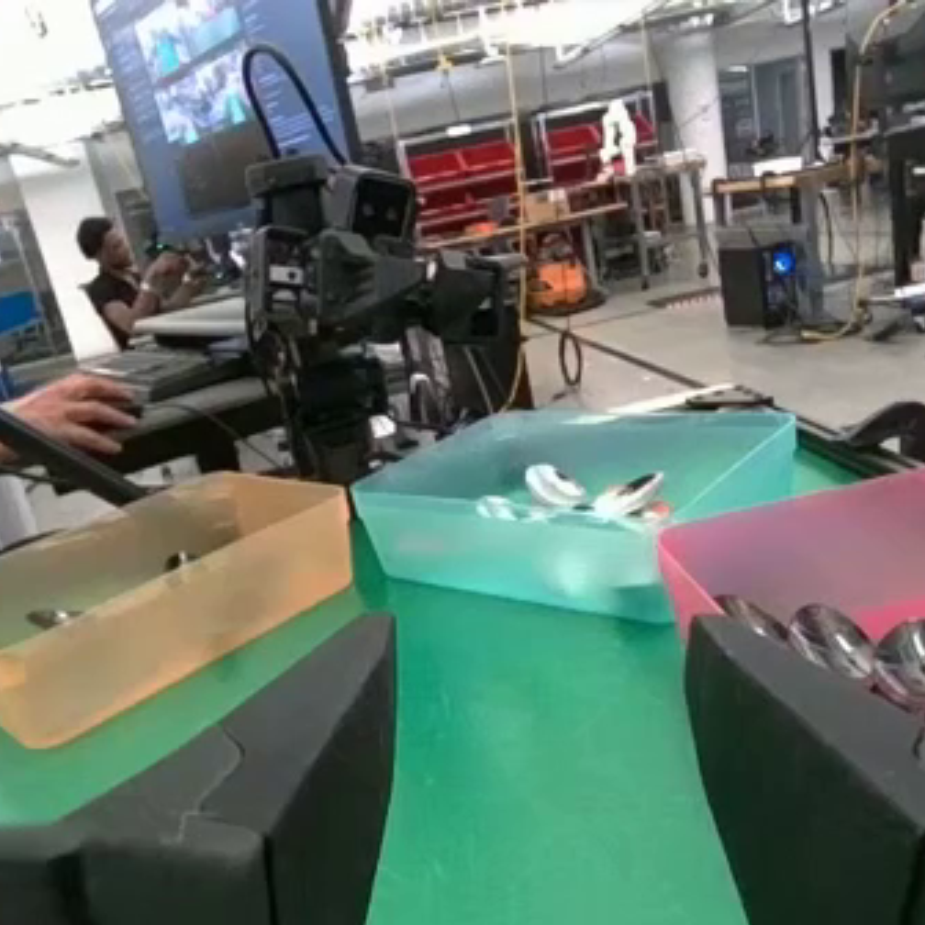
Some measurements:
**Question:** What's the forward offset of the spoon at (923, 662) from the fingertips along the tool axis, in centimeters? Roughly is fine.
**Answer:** 23 centimeters

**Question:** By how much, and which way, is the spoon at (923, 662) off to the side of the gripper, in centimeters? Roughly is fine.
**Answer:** right 19 centimeters

